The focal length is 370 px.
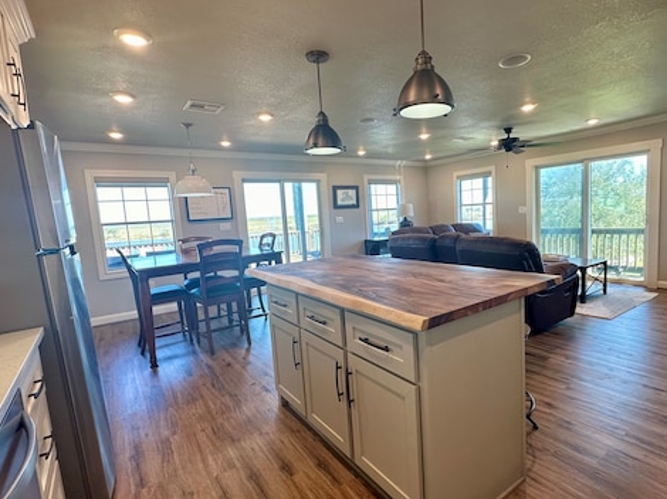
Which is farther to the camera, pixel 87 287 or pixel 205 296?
pixel 87 287

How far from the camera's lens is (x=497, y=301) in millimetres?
1419

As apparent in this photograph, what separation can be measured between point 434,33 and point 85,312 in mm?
2530

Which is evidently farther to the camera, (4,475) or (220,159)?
(220,159)

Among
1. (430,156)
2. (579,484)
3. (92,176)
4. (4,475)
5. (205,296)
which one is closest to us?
(4,475)

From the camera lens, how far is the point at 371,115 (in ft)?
13.4

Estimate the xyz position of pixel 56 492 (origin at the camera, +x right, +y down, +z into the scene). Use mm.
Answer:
(-1071, 960, 1610)

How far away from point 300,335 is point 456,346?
105 centimetres

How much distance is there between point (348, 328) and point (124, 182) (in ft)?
16.2

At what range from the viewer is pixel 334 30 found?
7.23 feet

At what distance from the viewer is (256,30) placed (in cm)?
222

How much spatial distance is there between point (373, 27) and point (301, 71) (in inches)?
32.2

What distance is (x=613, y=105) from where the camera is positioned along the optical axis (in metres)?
3.91

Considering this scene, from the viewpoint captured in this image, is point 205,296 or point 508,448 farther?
point 205,296

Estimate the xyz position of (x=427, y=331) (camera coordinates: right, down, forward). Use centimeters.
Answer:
(35, 29, 129)

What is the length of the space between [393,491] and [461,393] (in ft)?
1.80

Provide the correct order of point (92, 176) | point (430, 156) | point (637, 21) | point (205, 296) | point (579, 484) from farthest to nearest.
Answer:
point (430, 156), point (92, 176), point (205, 296), point (637, 21), point (579, 484)

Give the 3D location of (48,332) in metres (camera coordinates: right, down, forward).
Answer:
(-1.17, 0.35, 1.73)

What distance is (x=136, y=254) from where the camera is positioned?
5550mm

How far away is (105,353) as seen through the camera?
13.8ft

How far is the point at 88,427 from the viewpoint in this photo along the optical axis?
185cm

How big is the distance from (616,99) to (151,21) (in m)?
4.38

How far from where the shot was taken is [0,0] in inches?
70.1
